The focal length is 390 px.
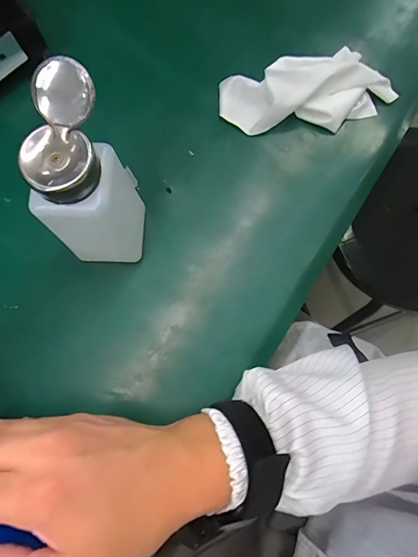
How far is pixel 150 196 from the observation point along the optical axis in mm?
336

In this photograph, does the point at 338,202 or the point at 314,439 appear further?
the point at 338,202

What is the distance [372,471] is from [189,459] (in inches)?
4.61

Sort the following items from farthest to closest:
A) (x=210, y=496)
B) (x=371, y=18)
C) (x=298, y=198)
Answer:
1. (x=371, y=18)
2. (x=298, y=198)
3. (x=210, y=496)

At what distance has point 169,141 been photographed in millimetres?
342

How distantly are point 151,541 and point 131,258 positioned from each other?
0.639ft

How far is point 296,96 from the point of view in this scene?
326 millimetres

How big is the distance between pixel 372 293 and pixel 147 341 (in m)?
0.41

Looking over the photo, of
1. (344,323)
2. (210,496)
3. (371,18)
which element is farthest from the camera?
(344,323)

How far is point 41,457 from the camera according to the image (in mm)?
196

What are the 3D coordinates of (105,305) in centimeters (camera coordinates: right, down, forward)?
(-8.7, 2.3, 32.9)

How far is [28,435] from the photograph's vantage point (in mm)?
206

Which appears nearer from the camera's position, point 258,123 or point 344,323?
point 258,123

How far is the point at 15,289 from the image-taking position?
0.33 m

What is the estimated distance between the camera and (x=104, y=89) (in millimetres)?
343

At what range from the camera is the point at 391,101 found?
0.34 metres

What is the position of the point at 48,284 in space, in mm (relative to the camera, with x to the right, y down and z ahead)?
(-138, 5, 333)

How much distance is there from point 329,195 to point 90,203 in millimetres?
206

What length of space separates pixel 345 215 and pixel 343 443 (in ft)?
0.62

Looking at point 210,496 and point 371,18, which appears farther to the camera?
point 371,18

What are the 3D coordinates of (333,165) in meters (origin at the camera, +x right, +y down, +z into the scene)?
(0.108, -0.099, 0.340)

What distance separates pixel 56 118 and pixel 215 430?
0.660 ft

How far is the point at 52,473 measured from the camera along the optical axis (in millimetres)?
192
